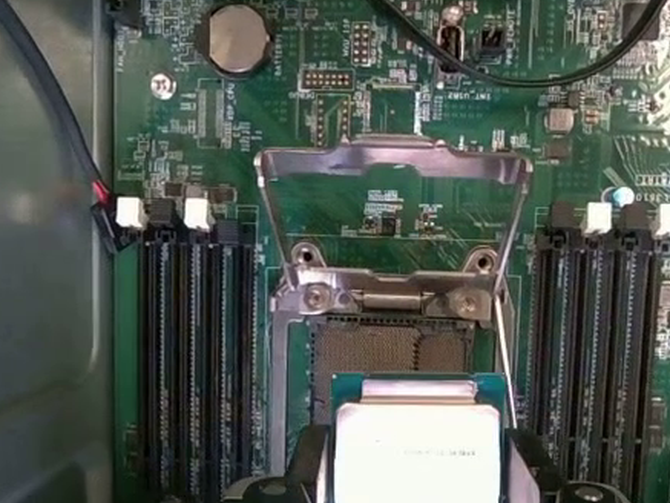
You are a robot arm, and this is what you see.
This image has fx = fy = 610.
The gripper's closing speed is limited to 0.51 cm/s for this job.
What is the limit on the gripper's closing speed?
The closing speed is limited to 0.51 cm/s.
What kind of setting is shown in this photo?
It shows the inside of a computer case.
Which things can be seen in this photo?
A processor, an open metal-framed socket, memory slots, a coin battery, cables and a green circuit board are in view.
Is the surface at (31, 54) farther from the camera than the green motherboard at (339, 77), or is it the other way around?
the green motherboard at (339, 77)
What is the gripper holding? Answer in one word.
CPU
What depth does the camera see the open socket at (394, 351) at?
18.7 centimeters
